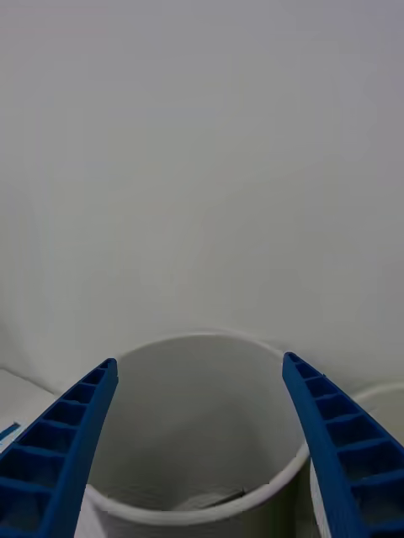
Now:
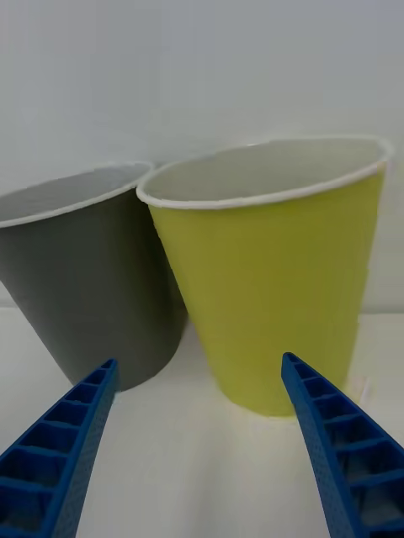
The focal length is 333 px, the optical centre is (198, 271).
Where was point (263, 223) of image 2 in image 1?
out of view
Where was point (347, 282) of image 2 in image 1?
out of view
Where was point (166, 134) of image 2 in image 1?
[328, 332]
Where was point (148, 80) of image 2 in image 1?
[322, 268]
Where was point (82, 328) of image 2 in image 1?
out of view
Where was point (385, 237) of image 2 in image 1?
out of view
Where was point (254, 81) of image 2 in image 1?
out of view
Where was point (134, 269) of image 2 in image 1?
out of view
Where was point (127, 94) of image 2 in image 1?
[288, 274]
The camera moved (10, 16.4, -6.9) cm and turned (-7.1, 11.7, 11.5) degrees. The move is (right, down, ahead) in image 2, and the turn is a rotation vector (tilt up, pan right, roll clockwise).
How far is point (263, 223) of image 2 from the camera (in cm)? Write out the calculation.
In image 1: out of view, so can't triangulate
Depth ~ 20.4 cm
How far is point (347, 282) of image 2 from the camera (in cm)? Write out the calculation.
In image 1: out of view, so can't triangulate
Depth ~ 25.1 cm
